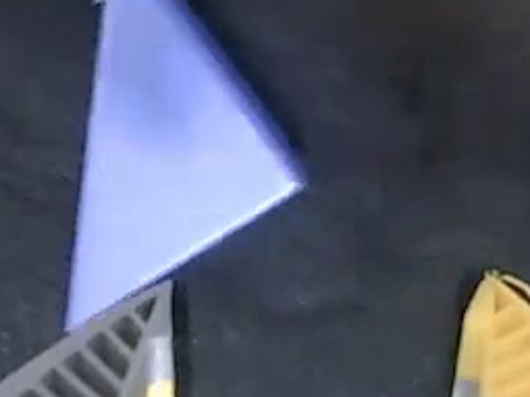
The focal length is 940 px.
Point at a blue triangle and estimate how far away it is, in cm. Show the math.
Location: (188, 159)
Endpoints: (87, 126), (290, 150)
Size in pixels = sqrt((290 - 87)**2 + (150 - 126)**2) = 204 px
True size ~ 3.1 cm
Distance from the camera = focal length * true size / size in pixels = 940 * 3.1 / 204 = 14.3 cm
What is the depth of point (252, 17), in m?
0.144
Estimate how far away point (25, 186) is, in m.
0.158
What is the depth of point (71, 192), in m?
0.159
